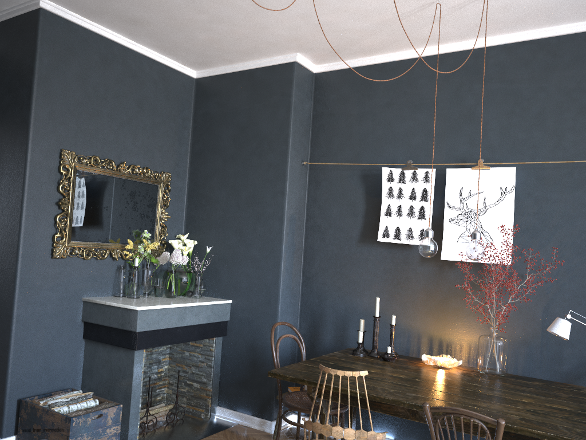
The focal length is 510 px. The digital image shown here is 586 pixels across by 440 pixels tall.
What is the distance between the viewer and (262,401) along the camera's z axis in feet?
13.2

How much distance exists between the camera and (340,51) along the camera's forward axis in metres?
3.98

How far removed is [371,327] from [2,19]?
11.6 ft

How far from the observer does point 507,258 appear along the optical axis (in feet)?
10.3

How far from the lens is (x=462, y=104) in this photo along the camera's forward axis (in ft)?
12.0

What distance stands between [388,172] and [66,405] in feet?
8.93

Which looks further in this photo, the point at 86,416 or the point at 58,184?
the point at 58,184

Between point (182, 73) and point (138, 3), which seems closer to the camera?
point (138, 3)

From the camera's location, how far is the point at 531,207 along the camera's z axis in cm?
337

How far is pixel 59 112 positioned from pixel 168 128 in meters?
1.03

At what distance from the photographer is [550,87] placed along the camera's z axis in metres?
3.36

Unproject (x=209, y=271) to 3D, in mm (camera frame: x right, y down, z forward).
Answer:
(-732, 382, 4432)

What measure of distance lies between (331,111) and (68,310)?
2.57m

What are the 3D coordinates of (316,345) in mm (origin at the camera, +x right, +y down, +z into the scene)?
(194, 961, 4152)

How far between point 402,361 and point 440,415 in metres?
1.06

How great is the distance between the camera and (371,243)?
13.0 feet

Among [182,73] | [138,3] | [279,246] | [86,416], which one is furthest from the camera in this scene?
[182,73]

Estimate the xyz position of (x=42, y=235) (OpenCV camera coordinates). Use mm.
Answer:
(-1725, 52, 3487)

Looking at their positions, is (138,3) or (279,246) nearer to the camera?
(138,3)

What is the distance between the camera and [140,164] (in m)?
4.19

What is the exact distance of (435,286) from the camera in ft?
12.0

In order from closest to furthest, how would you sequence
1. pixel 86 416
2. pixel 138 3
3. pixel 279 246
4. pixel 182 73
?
1. pixel 86 416
2. pixel 138 3
3. pixel 279 246
4. pixel 182 73

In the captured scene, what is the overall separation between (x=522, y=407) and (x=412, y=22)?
8.08ft
